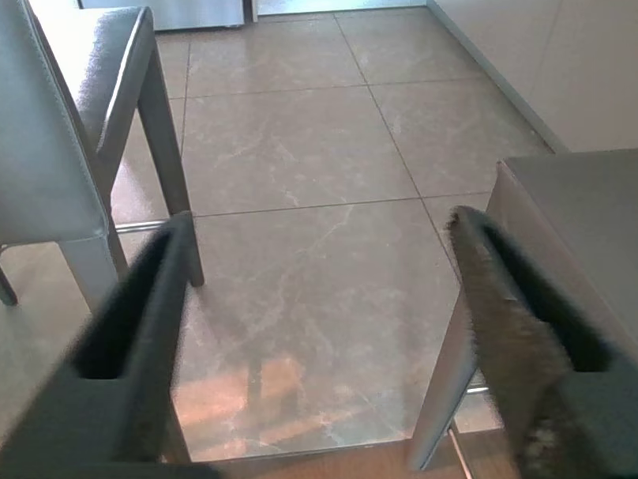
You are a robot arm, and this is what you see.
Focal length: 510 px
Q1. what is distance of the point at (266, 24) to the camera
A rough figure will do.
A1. ~2.05 m

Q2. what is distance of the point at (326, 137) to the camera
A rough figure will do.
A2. ~1.47 m

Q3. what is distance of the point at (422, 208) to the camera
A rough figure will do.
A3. ~1.26 m

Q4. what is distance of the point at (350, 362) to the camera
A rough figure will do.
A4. ~0.94 m

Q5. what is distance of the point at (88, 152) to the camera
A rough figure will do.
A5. ~0.37 m

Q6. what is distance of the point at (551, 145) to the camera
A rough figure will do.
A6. ~1.38 m

